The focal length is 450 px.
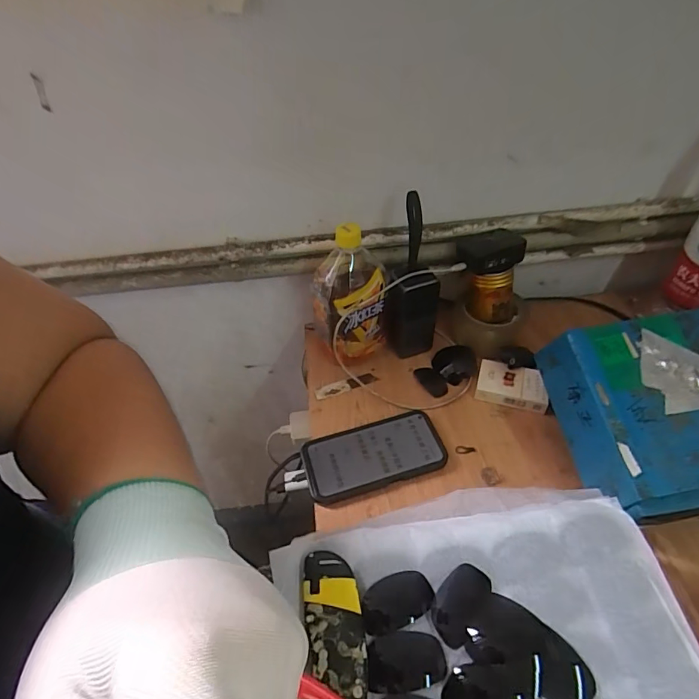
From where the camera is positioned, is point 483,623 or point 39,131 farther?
point 39,131

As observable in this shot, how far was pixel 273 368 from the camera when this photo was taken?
814 millimetres

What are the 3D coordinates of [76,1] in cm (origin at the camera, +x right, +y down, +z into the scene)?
(-26.7, -34.1, 43.6)

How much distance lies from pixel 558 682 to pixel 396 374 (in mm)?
399

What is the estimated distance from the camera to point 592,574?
0.334 meters

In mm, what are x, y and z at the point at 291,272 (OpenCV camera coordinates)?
(-82, -108, 627)

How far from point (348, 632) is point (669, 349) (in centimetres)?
42.7

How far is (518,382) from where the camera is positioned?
597 millimetres

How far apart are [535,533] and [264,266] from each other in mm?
458

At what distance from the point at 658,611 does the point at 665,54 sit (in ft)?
1.753

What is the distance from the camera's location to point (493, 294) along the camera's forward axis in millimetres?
601

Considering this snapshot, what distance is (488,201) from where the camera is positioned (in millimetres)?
697

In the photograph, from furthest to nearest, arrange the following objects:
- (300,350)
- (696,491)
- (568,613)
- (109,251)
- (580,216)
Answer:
(300,350), (580,216), (109,251), (696,491), (568,613)

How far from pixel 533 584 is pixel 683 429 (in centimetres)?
23.5

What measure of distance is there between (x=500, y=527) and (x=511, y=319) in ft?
1.136

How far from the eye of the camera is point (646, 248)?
0.688 meters

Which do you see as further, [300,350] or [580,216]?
[300,350]

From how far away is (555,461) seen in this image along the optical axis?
542 mm

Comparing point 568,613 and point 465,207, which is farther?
point 465,207

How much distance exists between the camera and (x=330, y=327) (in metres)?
0.579

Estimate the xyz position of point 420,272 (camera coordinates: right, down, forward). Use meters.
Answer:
(0.091, -0.099, 0.573)

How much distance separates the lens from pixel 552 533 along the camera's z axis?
0.354 metres

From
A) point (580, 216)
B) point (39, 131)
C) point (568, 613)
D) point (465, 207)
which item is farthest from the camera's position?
point (465, 207)
